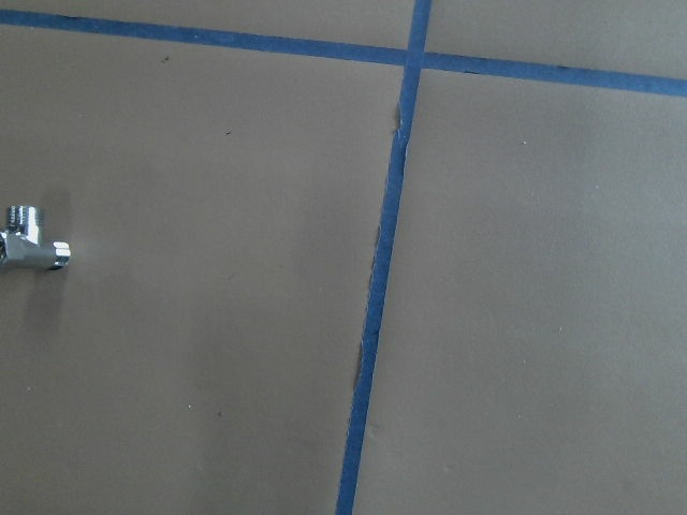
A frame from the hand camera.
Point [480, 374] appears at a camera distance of thirty centimetres.
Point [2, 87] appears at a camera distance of thirty-three centimetres.
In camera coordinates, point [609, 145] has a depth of thirty centimetres.
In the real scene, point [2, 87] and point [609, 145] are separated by thirty-nine centimetres, point to point.
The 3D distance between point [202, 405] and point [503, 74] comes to twenty-eight centimetres.
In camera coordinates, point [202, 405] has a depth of thirty-one centimetres.
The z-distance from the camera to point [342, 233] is thirty-one centimetres.
